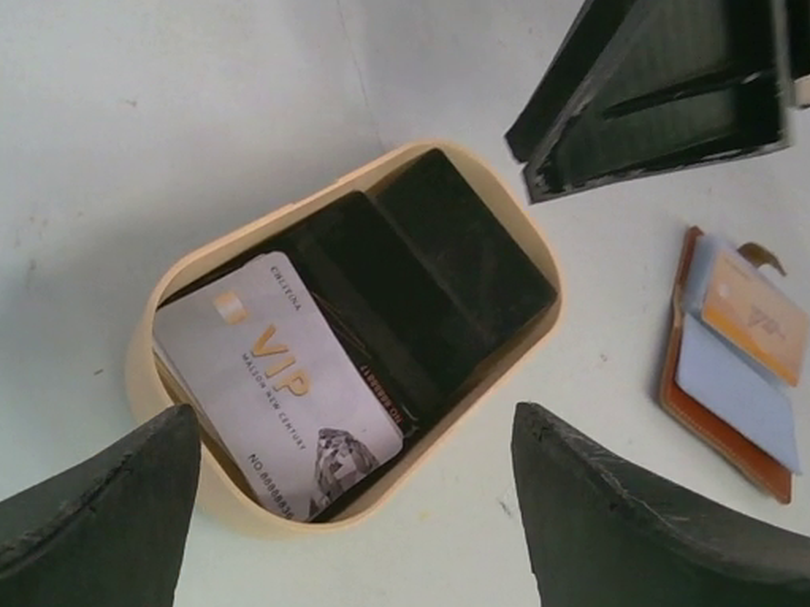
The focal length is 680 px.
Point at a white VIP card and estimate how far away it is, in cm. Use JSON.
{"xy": [252, 354], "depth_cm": 23.4}
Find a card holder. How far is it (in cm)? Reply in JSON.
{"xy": [771, 476], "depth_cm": 37.7}
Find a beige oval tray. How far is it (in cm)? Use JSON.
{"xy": [225, 500], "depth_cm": 20.9}
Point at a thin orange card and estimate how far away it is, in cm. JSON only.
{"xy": [752, 314], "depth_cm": 41.8}
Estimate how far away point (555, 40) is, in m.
0.467
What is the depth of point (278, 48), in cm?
33.3
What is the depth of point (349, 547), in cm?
25.6
